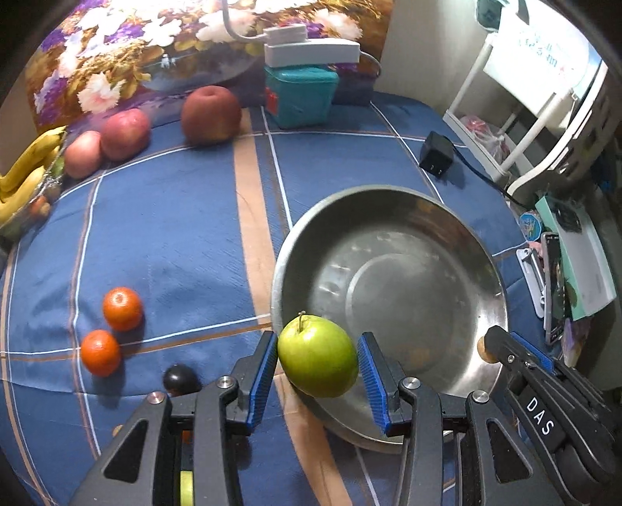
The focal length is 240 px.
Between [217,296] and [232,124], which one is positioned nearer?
[217,296]

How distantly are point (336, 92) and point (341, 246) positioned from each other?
0.287 metres

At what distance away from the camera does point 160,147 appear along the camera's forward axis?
0.776 feet

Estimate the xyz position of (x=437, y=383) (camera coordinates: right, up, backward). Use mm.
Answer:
(114, -101, -183)

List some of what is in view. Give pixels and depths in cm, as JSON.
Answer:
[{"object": "empty steel bowl", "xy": [389, 202], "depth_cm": 22.2}, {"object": "teal box", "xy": [299, 95], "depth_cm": 23.1}, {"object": "green apple", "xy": [318, 355], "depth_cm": 10.5}, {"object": "dark plum", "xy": [180, 380], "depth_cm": 13.5}]

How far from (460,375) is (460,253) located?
0.131 m

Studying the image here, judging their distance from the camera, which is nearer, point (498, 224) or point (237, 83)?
point (237, 83)

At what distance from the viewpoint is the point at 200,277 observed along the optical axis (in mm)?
185

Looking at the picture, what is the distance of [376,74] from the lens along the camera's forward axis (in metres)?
0.286

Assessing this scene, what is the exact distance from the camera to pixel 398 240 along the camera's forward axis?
23.3cm

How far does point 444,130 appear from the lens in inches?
14.65

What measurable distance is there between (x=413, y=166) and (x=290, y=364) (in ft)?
1.010

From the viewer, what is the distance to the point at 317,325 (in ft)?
0.373

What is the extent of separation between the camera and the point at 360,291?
0.207 metres

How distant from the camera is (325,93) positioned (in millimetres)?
241

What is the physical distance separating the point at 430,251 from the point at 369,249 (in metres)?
0.072

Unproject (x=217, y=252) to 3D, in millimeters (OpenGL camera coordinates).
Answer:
(-85, 19, -196)

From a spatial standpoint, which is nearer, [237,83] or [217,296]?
[217,296]
